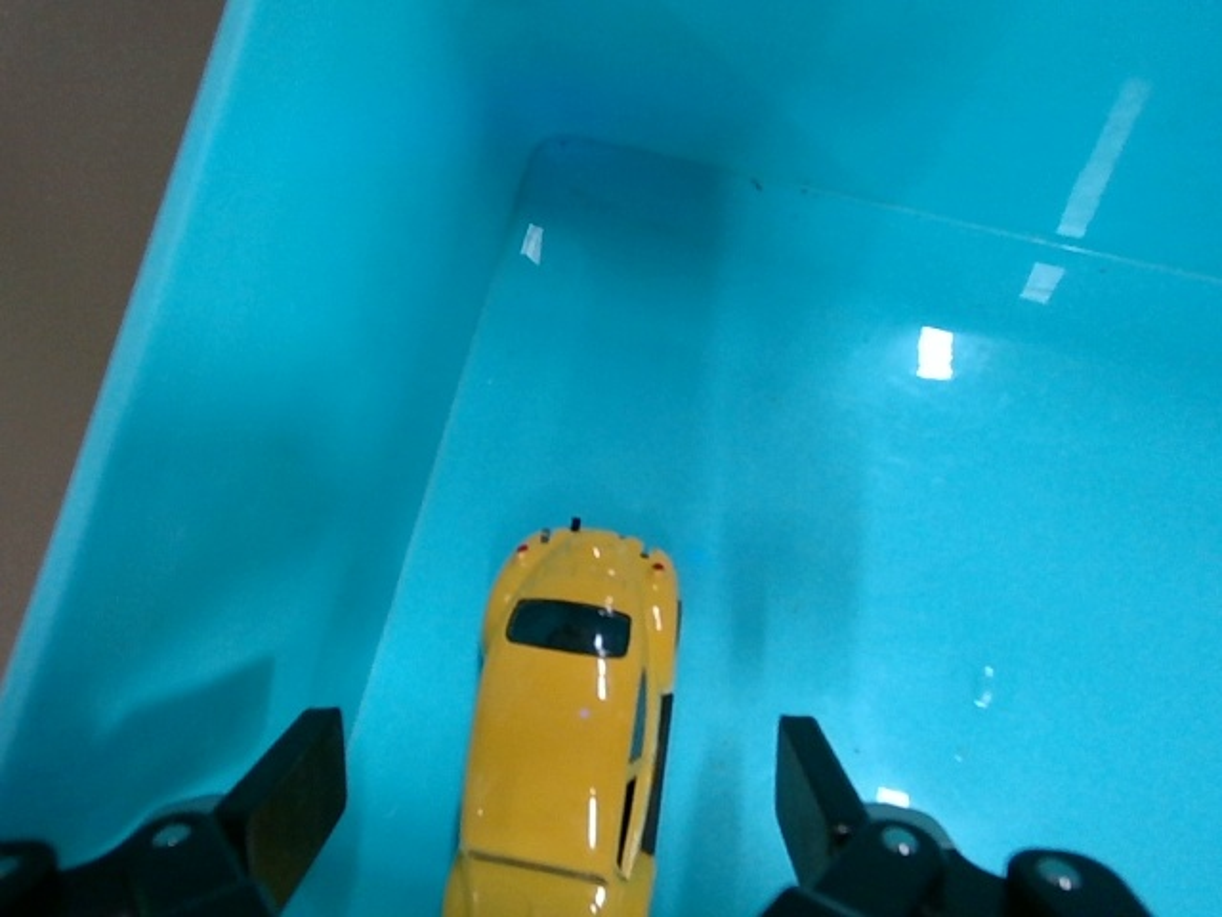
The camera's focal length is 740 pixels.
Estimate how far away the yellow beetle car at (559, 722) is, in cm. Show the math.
Physical span ≈ 4.2 cm
Edge pixels: (475, 714), (667, 734)
Apparent span = √((667 - 475)² + (734 - 714)²) = 193 px
Depth = focal length · physical span / apparent span = 740 · 4.2 / 193 = 16.1 cm
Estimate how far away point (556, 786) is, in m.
0.15
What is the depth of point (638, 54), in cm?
16.3
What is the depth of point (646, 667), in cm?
16.1
